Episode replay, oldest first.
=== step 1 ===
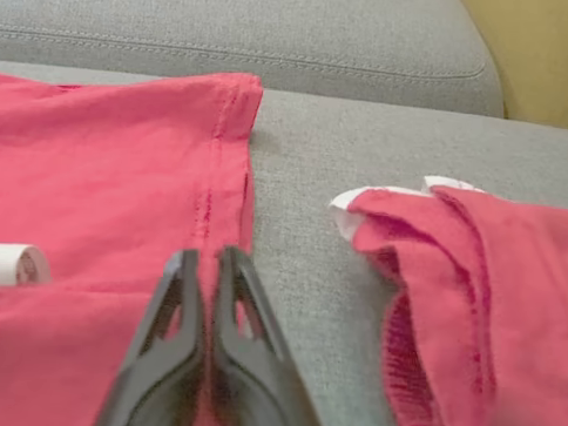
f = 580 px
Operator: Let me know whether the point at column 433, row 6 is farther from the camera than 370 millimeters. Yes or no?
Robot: Yes
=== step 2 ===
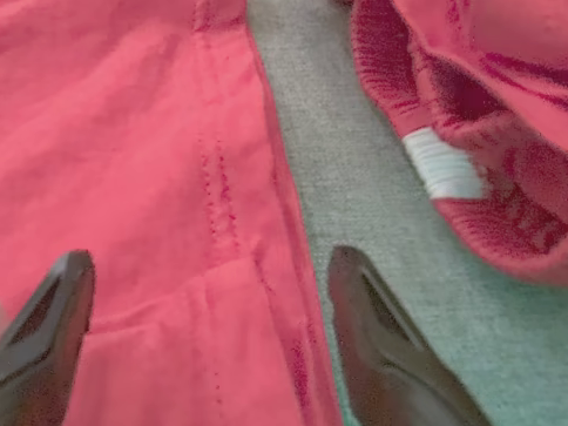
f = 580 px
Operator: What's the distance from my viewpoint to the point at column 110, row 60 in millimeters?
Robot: Around 165 millimeters
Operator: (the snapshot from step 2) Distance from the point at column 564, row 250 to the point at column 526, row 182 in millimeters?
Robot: Around 26 millimeters
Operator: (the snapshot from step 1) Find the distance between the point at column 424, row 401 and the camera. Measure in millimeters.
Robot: Around 160 millimeters
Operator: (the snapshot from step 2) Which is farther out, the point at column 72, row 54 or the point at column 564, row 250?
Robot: The point at column 72, row 54
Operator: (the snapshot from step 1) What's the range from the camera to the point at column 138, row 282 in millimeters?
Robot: Around 169 millimeters
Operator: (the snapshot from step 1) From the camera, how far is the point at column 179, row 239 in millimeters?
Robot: Around 192 millimeters
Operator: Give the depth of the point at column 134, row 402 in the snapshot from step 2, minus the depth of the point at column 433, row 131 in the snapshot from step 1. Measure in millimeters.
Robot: -233 millimeters
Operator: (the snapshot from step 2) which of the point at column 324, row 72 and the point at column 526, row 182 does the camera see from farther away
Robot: The point at column 324, row 72
